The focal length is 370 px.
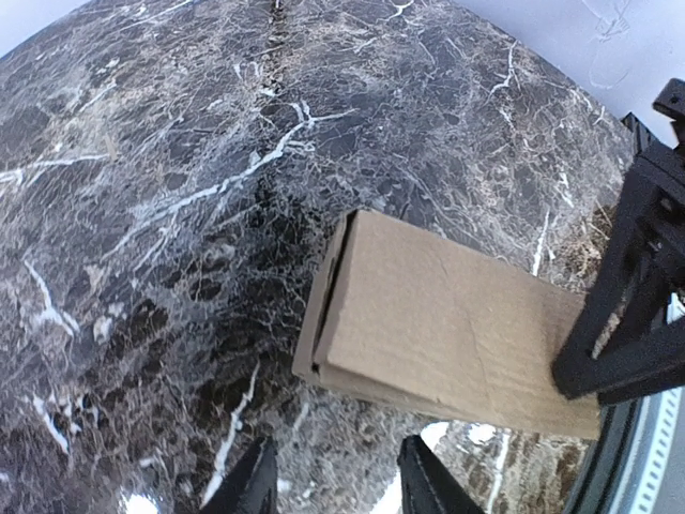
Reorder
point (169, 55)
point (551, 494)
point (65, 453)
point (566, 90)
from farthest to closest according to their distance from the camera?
point (566, 90)
point (169, 55)
point (551, 494)
point (65, 453)

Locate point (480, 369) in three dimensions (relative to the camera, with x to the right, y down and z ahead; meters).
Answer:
(0.045, 0.035, 0.105)

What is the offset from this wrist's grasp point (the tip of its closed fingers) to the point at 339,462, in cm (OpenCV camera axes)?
(0.1, 6.0, 9.3)

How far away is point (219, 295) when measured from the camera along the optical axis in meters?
0.212

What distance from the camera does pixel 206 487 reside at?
166 millimetres

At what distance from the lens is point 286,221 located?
240mm

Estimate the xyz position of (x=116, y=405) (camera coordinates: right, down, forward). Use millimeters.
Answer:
(-124, 84, 173)

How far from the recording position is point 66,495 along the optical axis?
0.142 meters

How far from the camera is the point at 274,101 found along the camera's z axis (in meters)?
0.284

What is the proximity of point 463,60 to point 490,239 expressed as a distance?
244mm

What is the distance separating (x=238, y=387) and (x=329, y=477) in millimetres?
72

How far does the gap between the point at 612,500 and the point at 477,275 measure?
27.0 cm

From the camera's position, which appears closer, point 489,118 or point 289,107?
point 289,107

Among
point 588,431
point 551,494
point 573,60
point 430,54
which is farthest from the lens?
point 573,60

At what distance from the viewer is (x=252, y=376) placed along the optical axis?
0.645 ft

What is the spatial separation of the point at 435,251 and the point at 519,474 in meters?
0.188

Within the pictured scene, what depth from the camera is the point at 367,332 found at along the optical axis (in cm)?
9.8

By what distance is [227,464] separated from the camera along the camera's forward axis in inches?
6.84

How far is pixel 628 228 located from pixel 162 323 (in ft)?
0.746

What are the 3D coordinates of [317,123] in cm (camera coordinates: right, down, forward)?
(-1.3, -10.8, 28.1)

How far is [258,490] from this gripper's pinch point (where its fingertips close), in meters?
0.029

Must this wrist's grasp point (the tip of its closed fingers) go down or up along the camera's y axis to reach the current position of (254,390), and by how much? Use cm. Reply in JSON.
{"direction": "down", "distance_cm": 2.0}

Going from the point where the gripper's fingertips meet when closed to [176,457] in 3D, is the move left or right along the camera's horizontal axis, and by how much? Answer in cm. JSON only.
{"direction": "left", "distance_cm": 8.9}

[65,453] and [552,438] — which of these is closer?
[65,453]

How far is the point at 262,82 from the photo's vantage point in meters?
0.291

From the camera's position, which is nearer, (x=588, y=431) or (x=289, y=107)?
(x=588, y=431)

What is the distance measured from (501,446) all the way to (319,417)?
124mm
